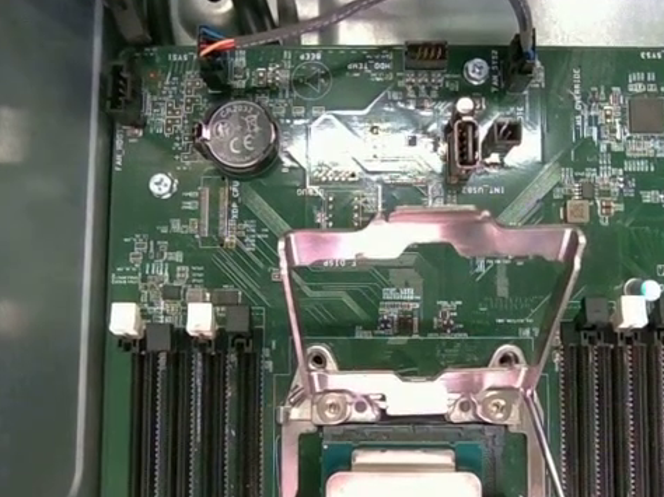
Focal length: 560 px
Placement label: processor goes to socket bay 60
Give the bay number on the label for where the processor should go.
Bay 60
Estimate depth: the coin battery at (x=240, y=133). Round it.
17 cm.
Compute the depth of the motherboard at (x=341, y=219) in camera coordinates. Round it.
17 cm.
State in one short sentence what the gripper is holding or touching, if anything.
No gripper is visible in the photo, so nothing can be seen being held or touched.
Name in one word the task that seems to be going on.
Assembly
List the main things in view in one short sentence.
A green circuit board with a coin battery, an open metal CPU socket frame, a processor, black memory slots, connectors and cables inside a metal case.
Depth of the point at (x=594, y=63) minus depth of the point at (x=636, y=314)? Round it.
3 cm.
camera distance: the point at (x=646, y=9) less than the point at (x=353, y=464)?
No.
